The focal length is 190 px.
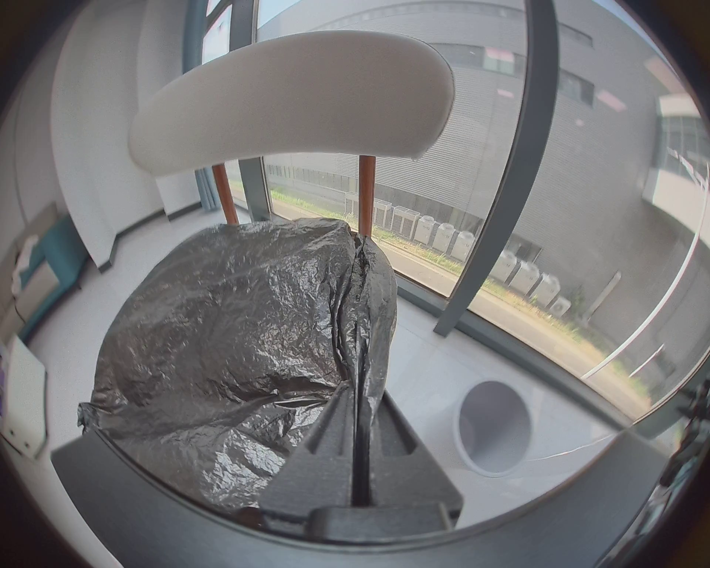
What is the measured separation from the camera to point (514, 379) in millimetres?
586

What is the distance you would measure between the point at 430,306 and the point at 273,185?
129.7 centimetres

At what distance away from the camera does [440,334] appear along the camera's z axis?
2.418ft

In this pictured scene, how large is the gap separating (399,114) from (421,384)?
0.703 m

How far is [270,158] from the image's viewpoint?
1.084 metres

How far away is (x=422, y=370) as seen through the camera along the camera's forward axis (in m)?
0.632

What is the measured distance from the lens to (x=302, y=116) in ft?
0.628

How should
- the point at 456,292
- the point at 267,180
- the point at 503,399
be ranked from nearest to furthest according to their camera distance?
the point at 503,399
the point at 456,292
the point at 267,180

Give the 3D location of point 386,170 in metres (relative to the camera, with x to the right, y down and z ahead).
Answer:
(0.125, -0.470, 0.707)

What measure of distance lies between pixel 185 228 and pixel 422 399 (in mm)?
2121

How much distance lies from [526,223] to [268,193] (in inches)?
61.01

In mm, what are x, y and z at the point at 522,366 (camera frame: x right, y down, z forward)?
(705, 344, 610)

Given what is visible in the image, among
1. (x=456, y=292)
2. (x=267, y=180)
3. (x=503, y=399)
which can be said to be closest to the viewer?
(x=503, y=399)

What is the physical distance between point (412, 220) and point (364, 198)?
0.499 meters

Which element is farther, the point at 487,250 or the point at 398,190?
the point at 398,190

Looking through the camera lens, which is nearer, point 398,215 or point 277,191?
point 398,215

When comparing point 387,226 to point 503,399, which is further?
point 387,226

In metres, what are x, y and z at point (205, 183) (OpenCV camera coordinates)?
(-1.403, -0.947, 1.357)

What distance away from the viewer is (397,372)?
626 mm

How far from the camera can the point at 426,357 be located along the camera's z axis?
669mm

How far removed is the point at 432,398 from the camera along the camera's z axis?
55.8 centimetres

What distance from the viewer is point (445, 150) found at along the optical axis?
534mm

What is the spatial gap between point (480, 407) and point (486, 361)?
0.291m
